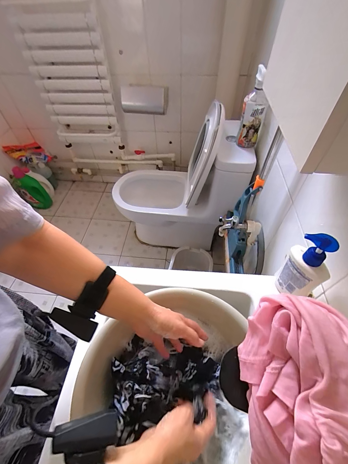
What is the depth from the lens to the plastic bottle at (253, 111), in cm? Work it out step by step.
Edge pixels: (264, 66), (243, 148)
True size parallel to the image plane ≈ 33.4 cm
Size in the image = √((264 − 243)² + (148 − 66)²) = 85 px
Focal length ≈ 220 px
Depth = focal length × true size / size in the image = 220 × 33.4 / 85 = 86.4 cm
